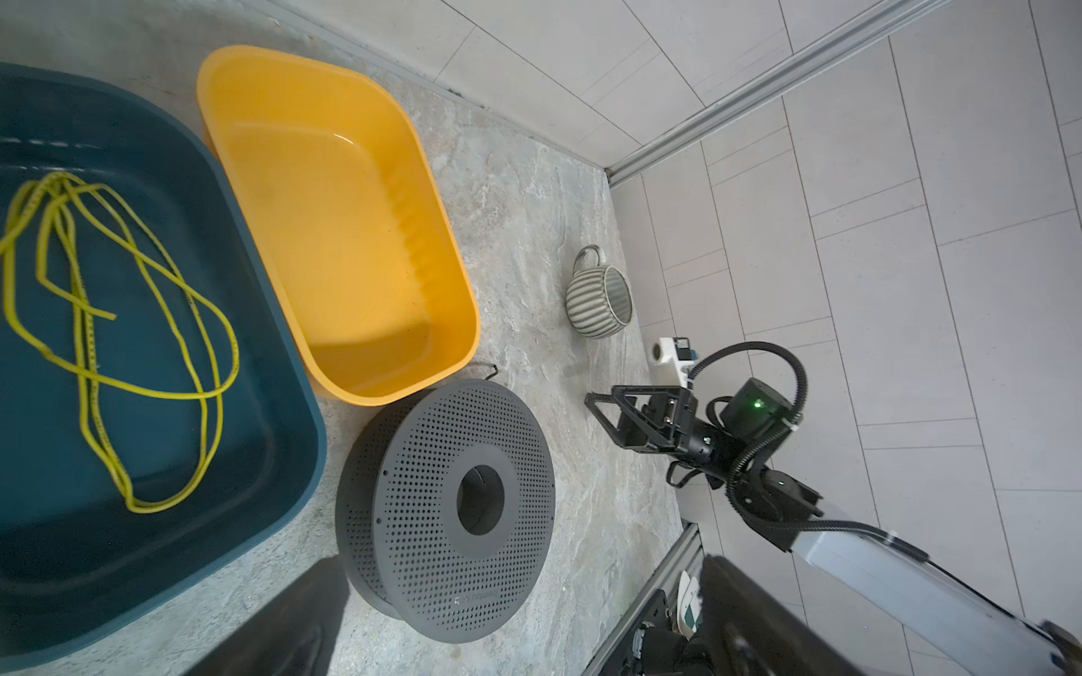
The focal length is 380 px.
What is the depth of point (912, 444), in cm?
59.5
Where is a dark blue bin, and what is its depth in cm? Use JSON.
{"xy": [96, 561], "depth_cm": 20.6}
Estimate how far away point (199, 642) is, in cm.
23.5
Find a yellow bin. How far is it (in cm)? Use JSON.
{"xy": [313, 137], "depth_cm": 33.6}
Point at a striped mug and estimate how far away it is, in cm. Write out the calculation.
Pixel: (599, 294)
Opposite edges: (572, 271), (622, 328)
Span in pixels = √((622 − 572)² + (328 − 271)²) = 76 px
Real span ≈ 11.3 cm
Distance from the camera = focal length × real span / span in pixels = 380 × 11.3 / 76 = 56.5 cm
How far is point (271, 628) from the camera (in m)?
0.070
